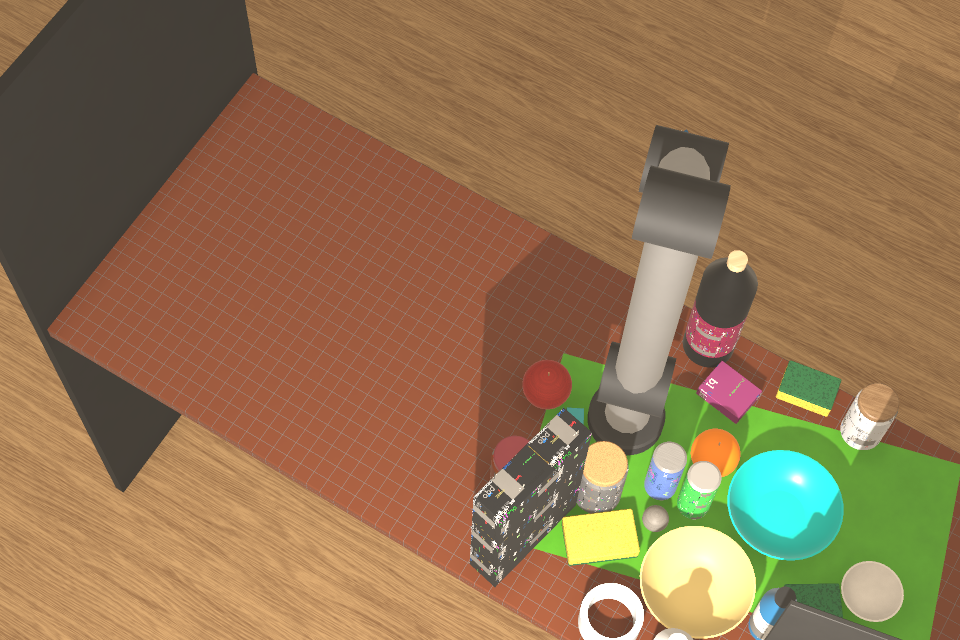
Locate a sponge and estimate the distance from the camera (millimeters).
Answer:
(808, 388), 2762 millimeters

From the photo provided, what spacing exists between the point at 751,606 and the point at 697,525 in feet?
0.571

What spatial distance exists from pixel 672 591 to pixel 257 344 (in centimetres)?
80.3

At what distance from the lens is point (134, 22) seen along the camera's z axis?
2559 millimetres

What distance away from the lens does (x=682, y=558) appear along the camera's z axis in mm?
2657

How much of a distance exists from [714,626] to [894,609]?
28.8 cm

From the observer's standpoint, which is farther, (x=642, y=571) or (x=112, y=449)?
(x=112, y=449)

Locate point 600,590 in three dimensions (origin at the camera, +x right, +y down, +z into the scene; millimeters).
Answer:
(187, 421, 2593)

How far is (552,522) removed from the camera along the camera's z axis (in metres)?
2.645

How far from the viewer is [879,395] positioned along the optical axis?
104.44 inches

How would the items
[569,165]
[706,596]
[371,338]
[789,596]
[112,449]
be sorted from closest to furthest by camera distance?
1. [789,596]
2. [706,596]
3. [371,338]
4. [112,449]
5. [569,165]

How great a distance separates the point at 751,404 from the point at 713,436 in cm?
12.1

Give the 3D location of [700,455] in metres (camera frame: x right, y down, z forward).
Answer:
(0.354, 0.218, 2.679)

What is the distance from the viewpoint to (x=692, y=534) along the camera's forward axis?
264.1cm

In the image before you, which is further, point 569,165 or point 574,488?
point 569,165

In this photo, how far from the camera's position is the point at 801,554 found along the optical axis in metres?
2.640

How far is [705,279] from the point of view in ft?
8.581

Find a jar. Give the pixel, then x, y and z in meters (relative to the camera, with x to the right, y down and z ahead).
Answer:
[870,416], at (0.618, 0.153, 2.638)

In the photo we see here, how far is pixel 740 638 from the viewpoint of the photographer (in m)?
2.614
